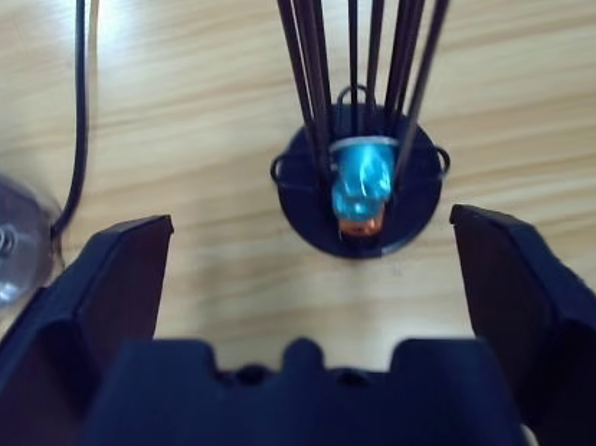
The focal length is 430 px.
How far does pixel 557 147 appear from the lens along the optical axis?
290 millimetres

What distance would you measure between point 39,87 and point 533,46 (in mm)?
380

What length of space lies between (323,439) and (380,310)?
23.6cm

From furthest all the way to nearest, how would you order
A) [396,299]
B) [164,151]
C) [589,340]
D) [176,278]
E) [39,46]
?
[39,46] → [164,151] → [176,278] → [396,299] → [589,340]

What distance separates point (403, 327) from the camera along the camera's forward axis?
0.888ft

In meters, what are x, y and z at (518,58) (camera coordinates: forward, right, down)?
(0.310, 0.159, -0.118)

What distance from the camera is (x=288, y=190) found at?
0.295 meters

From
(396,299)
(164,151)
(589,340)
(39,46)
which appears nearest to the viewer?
(589,340)

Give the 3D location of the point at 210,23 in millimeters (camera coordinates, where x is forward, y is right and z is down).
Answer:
(346, -69, -158)

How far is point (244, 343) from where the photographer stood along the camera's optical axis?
0.915 ft

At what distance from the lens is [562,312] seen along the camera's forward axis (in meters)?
0.073

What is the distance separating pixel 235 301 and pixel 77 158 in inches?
6.41

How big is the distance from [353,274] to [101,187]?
0.643 ft

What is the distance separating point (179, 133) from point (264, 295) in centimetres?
13.9

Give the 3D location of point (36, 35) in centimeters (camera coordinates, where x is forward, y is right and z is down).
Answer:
(36.2, -21.8, -15.7)

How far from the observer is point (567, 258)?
270mm

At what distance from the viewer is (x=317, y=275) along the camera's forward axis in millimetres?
285

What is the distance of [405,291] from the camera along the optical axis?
0.276m

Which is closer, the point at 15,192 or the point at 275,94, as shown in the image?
the point at 15,192

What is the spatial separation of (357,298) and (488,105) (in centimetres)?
16.5

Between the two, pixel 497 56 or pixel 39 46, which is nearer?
pixel 497 56

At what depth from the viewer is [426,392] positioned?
51 millimetres

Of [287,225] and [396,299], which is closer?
[396,299]
